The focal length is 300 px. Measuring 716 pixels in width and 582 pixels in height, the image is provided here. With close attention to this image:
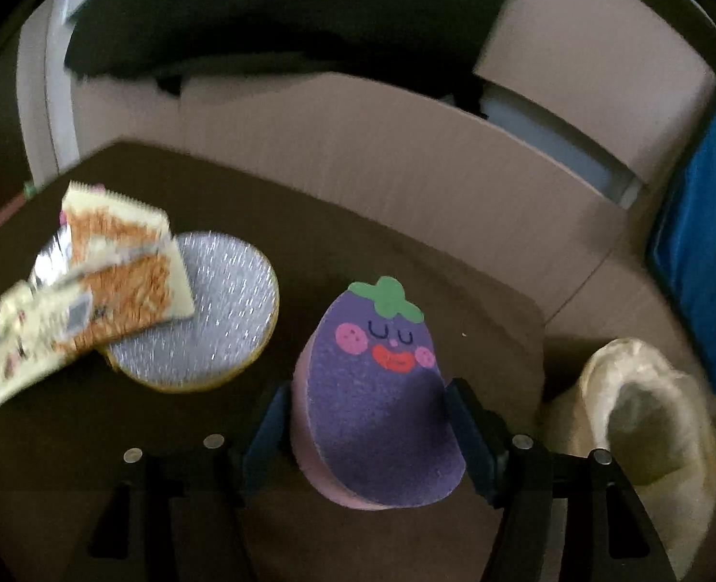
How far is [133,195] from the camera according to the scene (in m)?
0.216

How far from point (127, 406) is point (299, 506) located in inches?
3.97

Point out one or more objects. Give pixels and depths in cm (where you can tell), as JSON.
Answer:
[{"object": "torn orange-and-cream snack wrapper", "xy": [103, 287]}, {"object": "dark brown table", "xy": [319, 239], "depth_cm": 22.3}, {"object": "bin", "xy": [652, 431]}, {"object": "purple eggplant-shaped sponge", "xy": [377, 393], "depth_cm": 10.3}]

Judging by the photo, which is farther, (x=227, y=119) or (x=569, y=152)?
(x=227, y=119)

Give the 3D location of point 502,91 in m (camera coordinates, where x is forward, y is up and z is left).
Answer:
(0.137, 0.125, -0.088)

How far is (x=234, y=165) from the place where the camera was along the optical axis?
0.840 feet

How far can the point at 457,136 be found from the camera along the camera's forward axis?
0.545ft

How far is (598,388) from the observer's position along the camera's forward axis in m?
0.153

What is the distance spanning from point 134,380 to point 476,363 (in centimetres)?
20.6

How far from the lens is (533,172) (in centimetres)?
15.7

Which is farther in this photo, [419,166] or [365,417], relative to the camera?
[419,166]

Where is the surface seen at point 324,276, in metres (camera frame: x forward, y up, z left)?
(0.198, 0.010, 0.023)

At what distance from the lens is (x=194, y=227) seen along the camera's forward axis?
203 mm

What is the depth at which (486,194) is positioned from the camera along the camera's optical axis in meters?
0.182

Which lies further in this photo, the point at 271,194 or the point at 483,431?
the point at 271,194

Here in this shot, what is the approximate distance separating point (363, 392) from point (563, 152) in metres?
0.190

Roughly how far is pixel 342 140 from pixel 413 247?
0.101 m

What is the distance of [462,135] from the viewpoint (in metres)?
0.164
